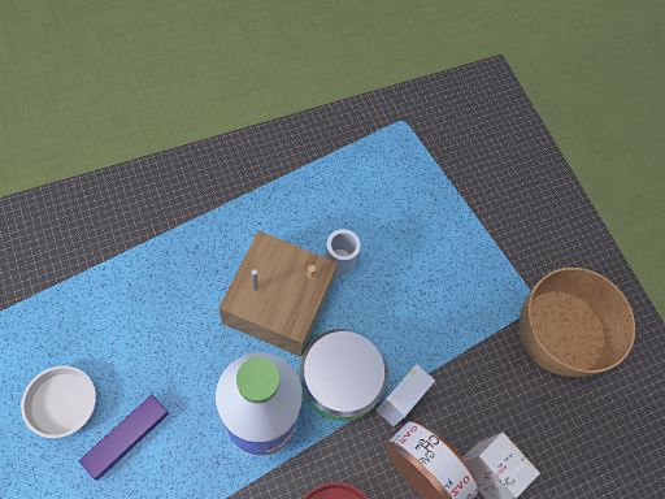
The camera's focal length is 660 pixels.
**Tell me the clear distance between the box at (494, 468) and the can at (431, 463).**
11 millimetres

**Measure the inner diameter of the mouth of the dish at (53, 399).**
61 millimetres

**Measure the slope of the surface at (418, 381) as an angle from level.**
0 deg

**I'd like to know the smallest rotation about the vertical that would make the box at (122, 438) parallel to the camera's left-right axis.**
46 deg

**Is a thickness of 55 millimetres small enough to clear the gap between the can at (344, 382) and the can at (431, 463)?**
no

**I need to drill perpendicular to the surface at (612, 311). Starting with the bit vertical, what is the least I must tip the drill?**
81 deg

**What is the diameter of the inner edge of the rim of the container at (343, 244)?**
26 millimetres

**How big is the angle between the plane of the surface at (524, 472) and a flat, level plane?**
0 deg

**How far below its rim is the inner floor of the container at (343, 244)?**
42 millimetres

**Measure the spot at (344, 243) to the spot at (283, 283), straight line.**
92 millimetres

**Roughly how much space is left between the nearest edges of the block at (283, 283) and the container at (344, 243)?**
7 millimetres

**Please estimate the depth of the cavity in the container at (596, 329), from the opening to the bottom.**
48 millimetres

